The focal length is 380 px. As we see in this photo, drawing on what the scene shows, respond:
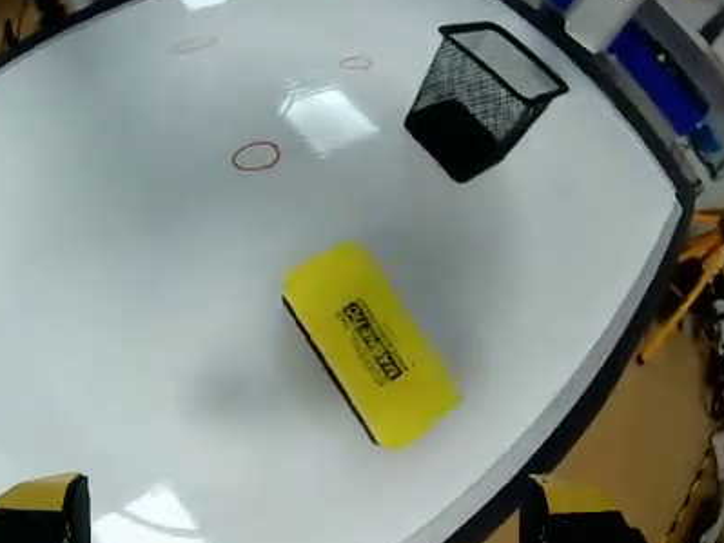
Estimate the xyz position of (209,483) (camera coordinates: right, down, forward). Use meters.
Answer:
(-0.079, 0.112, 0.169)

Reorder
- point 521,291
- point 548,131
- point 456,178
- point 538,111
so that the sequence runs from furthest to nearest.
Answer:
point 548,131, point 456,178, point 521,291, point 538,111

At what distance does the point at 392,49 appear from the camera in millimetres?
344

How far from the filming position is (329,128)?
27.8 cm

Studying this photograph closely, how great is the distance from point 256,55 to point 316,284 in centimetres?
23.6

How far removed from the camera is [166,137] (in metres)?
0.24

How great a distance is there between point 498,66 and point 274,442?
299 millimetres

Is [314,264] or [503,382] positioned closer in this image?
[314,264]

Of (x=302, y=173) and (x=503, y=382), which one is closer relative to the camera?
(x=503, y=382)

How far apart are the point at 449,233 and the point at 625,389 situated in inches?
8.46

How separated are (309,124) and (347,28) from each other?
162mm

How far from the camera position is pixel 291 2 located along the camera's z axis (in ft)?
1.14

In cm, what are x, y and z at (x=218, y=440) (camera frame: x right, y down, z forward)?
(-7.5, 9.0, 17.9)

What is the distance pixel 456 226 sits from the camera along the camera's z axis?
0.27m

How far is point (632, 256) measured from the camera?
324 mm

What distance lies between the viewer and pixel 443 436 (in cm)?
21.1

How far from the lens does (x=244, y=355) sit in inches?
7.90
